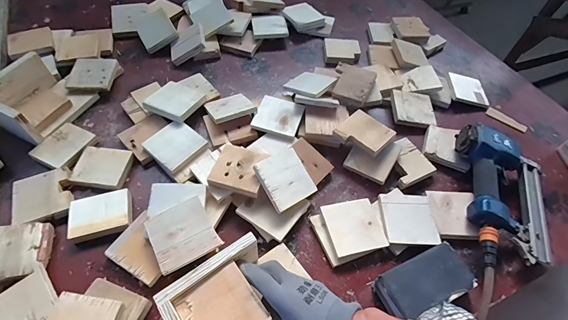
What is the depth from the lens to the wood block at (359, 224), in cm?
54.0
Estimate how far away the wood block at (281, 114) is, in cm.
66.6
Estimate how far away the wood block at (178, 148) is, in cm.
61.2
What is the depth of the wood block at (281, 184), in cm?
55.7
